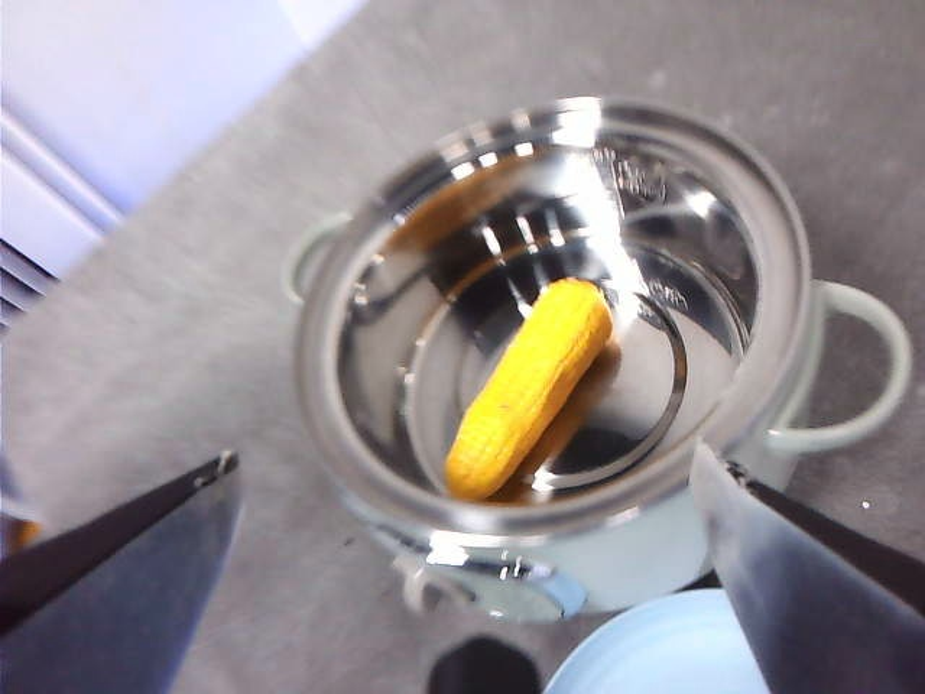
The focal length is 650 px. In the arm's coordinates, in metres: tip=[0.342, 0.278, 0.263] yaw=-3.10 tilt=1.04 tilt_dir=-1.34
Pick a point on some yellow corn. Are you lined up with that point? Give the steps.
Yellow corn: at (528, 383)
Spot straight below the gripper: (614, 676)
Offset right in the picture ≈ -0.018 m
Offset up in the picture ≈ 0.119 m
Picture right, in the arm's axes = (cos(yaw), sin(yaw)) = (cos(-3.10), sin(-3.10)) = (-0.999, -0.042)
Picture up, in the arm's axes = (-sin(yaw), cos(yaw)) = (0.042, -0.999)
Move = offset right × picture right + offset up × picture up = -0.018 × (-0.999, -0.042) + 0.119 × (0.042, -0.999) = (0.023, -0.118) m
New position = tip + move = (0.342, 0.278) + (0.023, -0.118) = (0.365, 0.160) m
Distance to move = √(0.023² + (-0.118)²) = 0.120 m
Lined up (within 0.02 m)? 0.120 ≥ 0.02, so no
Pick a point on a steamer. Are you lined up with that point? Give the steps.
Steamer: at (334, 433)
Spot straight below the gripper: (614, 676)
Offset right in the picture ≈ -0.103 m
Offset up in the picture ≈ 0.085 m
Picture right, in the arm's axes = (cos(yaw), sin(yaw)) = (cos(-3.10), sin(-3.10)) = (-0.999, -0.042)
Picture up, in the arm's axes = (-sin(yaw), cos(yaw)) = (0.042, -0.999)
Move = offset right × picture right + offset up × picture up = -0.103 × (-0.999, -0.042) + 0.085 × (0.042, -0.999) = (0.106, -0.081) m
New position = tip + move = (0.342, 0.278) + (0.106, -0.081) = (0.448, 0.197) m
Distance to move = √(0.106² + (-0.081)²) = 0.133 m
Lined up (within 0.02 m)? 0.133 ≥ 0.02, so no
